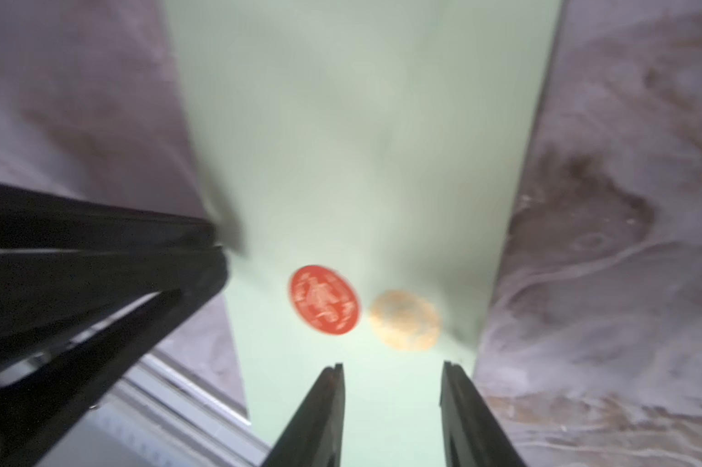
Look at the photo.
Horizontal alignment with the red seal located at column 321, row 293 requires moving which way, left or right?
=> Left
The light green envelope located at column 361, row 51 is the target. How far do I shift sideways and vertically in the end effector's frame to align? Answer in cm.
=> Left 0.9 centimeters, up 8.6 centimeters
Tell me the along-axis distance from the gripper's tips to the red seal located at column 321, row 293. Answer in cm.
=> 3.2 centimeters
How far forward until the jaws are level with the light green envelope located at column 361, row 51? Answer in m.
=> 0.029 meters
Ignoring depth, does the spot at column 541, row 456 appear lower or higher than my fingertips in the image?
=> Lower
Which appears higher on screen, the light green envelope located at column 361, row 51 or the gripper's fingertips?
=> The light green envelope located at column 361, row 51
